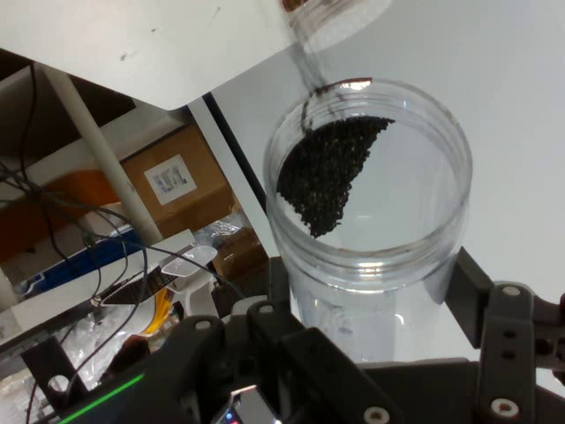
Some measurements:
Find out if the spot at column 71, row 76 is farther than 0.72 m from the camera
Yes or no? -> Yes
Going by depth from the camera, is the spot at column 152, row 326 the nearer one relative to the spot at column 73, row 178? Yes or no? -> No
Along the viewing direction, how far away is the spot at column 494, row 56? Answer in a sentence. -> From the viewpoint of this photo, the spot at column 494, row 56 is 0.95 m away.
